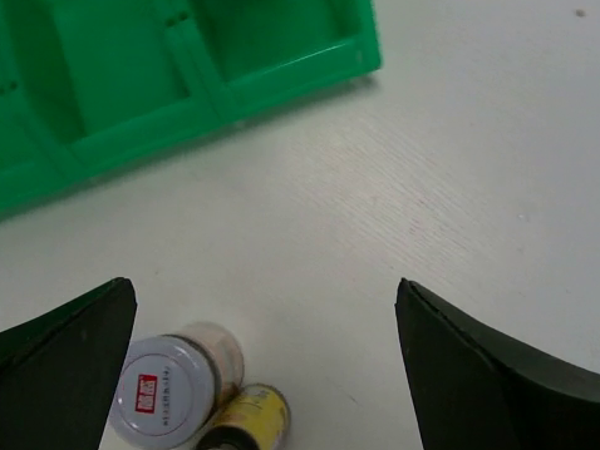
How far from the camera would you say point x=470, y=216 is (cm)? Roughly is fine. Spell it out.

Thirty-six centimetres

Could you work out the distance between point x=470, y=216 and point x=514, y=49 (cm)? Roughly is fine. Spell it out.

Thirteen centimetres

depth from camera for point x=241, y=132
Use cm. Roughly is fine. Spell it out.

Thirty-eight centimetres

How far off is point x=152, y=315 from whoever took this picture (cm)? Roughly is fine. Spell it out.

Thirty-seven centimetres

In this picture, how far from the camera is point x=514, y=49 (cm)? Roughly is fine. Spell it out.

Thirty-seven centimetres

